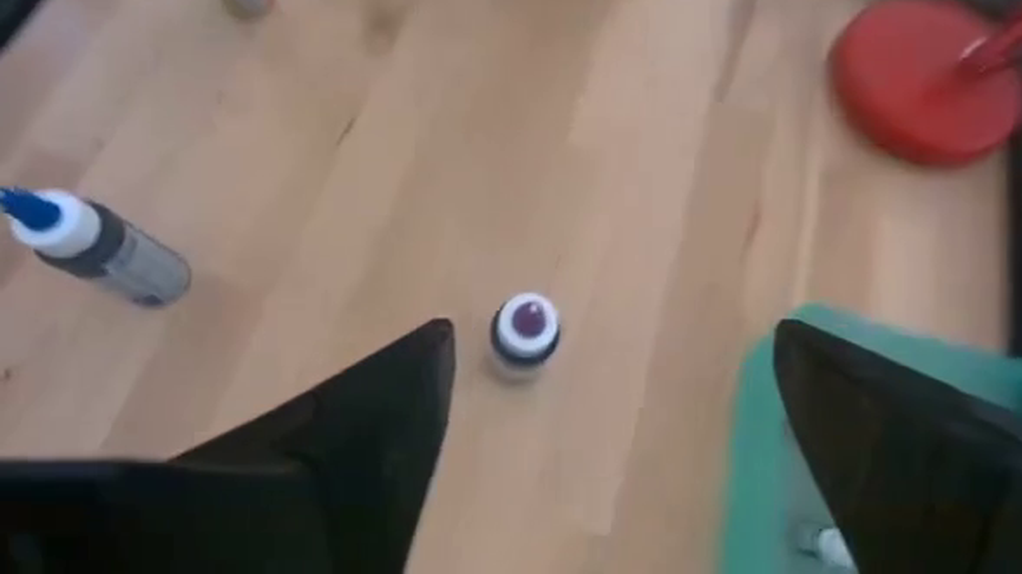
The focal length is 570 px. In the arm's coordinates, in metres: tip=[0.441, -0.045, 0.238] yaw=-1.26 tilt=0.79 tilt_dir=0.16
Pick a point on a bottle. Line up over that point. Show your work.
Bottle: pixel (78, 236)
Going straight down, the gripper lands at: (508, 459)
Offset right in the image ≈ -0.203 m
Offset up in the image ≈ 0.084 m
Image right, in the arm's axes = (cos(yaw), sin(yaw)) = (cos(-1.26), sin(-1.26)) = (0.306, -0.952)
Image up, in the arm's axes = (-sin(yaw), cos(yaw)) = (0.952, 0.306)
Move = offset right × image right + offset up × image up = -0.203 × (0.306, -0.952) + 0.084 × (0.952, 0.306) = (0.018, 0.219) m
Target = tip + move = (0.441, -0.045) + (0.018, 0.219) = (0.459, 0.174) m
Distance to move = √(0.018² + 0.219²) = 0.220 m
Lined up before moving (within 0.02 m)? 0.220 ≥ 0.02, so no
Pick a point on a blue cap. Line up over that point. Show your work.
Blue cap: pixel (28, 208)
Going straight down, the gripper lands at: (508, 459)
Offset right in the image ≈ -0.213 m
Offset up in the image ≈ 0.087 m
Image right, in the arm's axes = (cos(yaw), sin(yaw)) = (cos(-1.26), sin(-1.26)) = (0.306, -0.952)
Image up, in the arm's axes = (-sin(yaw), cos(yaw)) = (0.952, 0.306)
Move = offset right × image right + offset up × image up = -0.213 × (0.306, -0.952) + 0.087 × (0.952, 0.306) = (0.018, 0.229) m
Target = tip + move = (0.441, -0.045) + (0.018, 0.229) = (0.459, 0.184) m
Distance to move = √(0.018² + 0.229²) = 0.230 m
Lined up before moving (within 0.02 m)? 0.230 ≥ 0.02, so no
